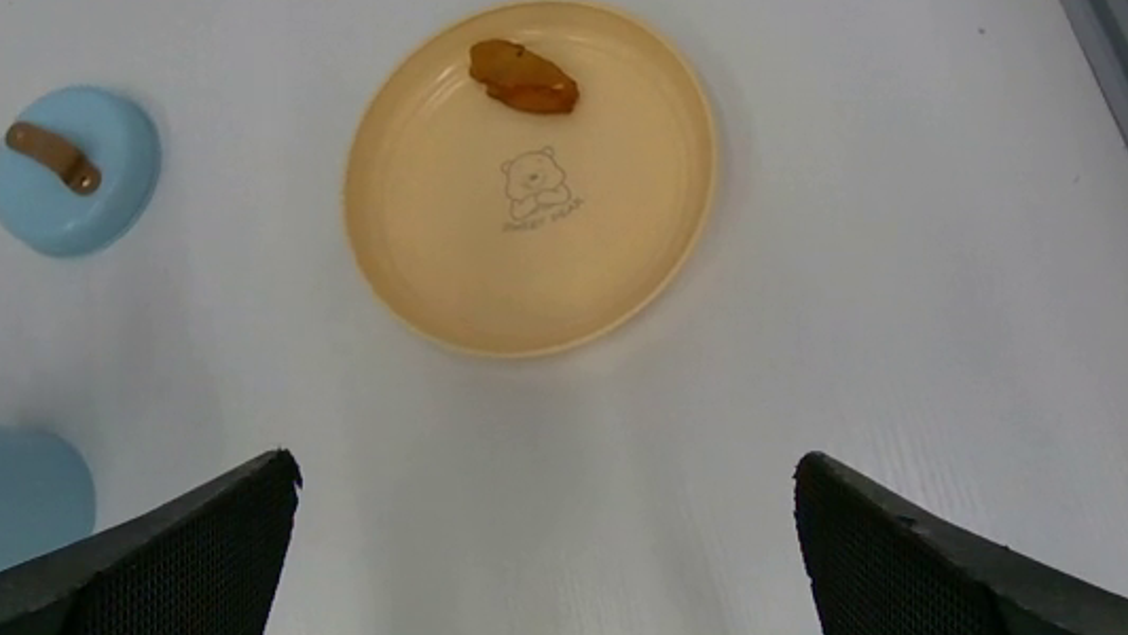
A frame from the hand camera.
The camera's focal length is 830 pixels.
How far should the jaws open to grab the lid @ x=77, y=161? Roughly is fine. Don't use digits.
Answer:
ten centimetres
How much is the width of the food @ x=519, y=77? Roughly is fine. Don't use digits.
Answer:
three centimetres
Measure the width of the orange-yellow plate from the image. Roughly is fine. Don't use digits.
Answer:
twenty centimetres
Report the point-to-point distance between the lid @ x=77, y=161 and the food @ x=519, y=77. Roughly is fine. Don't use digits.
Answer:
twenty-seven centimetres
